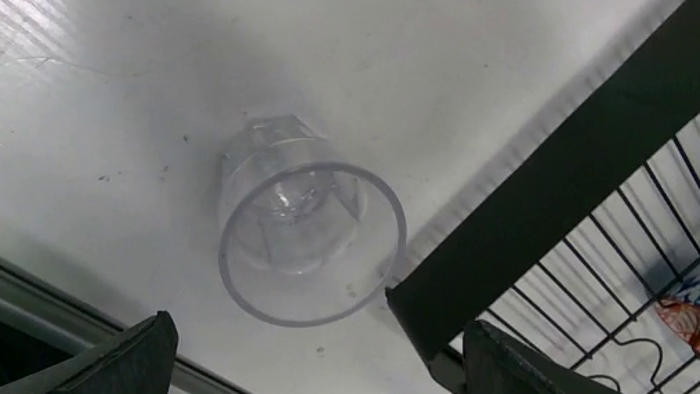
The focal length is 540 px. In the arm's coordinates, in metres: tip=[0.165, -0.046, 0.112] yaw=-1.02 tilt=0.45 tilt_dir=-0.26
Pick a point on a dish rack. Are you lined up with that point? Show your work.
Dish rack: pixel (652, 190)
Going straight down, the gripper lands at: (253, 188)
Offset right in the image ≈ 0.224 m
Offset up in the image ≈ -0.033 m
Image right, in the arm's axes = (cos(yaw), sin(yaw)) = (cos(-1.02), sin(-1.02)) = (0.523, -0.852)
Image up, in the arm's axes = (-sin(yaw), cos(yaw)) = (0.852, 0.523)
Move = offset right × image right + offset up × image up = 0.224 × (0.523, -0.852) + (-0.033) × (0.852, 0.523) = (0.089, -0.208) m
Target = tip + move = (0.165, -0.046) + (0.089, -0.208) = (0.254, -0.254) m
Distance to move = √(0.089² + (-0.208)²) = 0.226 m
Lined up (within 0.02 m)? 0.226 ≥ 0.02, so no
